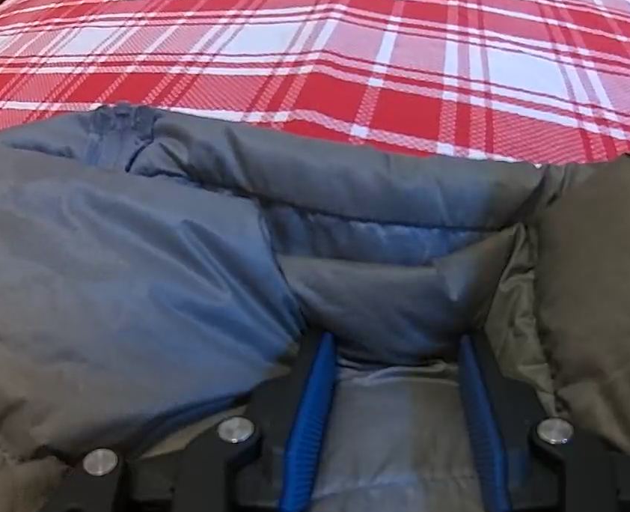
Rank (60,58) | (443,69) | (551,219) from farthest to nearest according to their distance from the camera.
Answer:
(60,58), (443,69), (551,219)

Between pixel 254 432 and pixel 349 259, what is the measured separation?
2.45 inches

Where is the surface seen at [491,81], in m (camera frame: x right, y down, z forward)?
(0.086, -0.087, 0.206)

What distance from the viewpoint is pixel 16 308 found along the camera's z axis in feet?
0.35

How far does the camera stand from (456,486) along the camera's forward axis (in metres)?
0.09

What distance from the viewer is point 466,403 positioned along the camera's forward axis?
101mm

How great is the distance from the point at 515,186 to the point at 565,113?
9.3 centimetres

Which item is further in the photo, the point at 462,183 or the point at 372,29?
the point at 372,29

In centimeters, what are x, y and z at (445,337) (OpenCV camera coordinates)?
(3.5, 2.2, 11.9)

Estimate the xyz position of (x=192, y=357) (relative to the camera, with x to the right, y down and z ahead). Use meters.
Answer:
(-0.031, 0.025, 0.110)

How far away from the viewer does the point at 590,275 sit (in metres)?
0.10

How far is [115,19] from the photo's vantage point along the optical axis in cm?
33.2

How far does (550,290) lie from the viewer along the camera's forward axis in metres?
0.11

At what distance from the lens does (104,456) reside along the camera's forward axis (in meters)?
0.07

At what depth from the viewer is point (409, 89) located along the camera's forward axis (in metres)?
0.21

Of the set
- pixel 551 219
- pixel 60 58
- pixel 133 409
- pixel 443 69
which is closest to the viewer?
pixel 133 409

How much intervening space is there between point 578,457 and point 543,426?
10mm

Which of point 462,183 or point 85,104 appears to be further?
point 85,104

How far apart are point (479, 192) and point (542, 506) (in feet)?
0.30

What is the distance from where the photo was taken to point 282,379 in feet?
0.32

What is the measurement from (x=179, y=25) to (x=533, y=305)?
304 millimetres

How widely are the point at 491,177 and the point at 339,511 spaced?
0.10 meters

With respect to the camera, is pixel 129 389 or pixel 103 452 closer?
pixel 103 452
